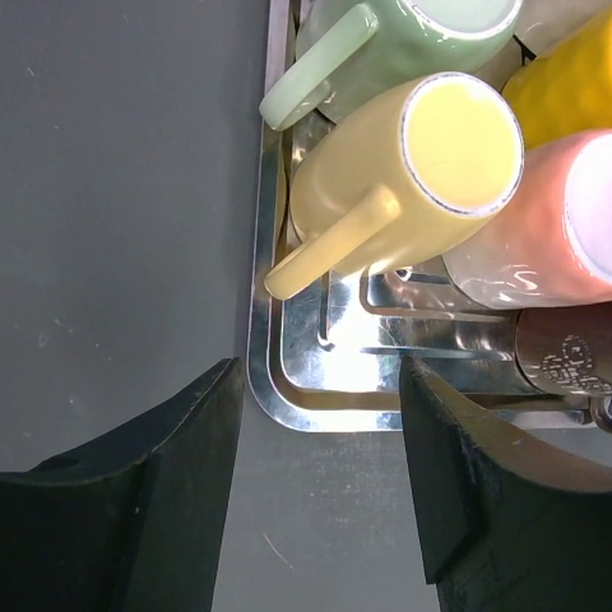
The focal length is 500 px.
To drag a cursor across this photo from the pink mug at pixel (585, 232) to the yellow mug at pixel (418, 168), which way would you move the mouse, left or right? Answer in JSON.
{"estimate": "left"}
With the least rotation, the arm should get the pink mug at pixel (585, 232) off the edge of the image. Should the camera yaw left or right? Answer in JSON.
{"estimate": "left"}
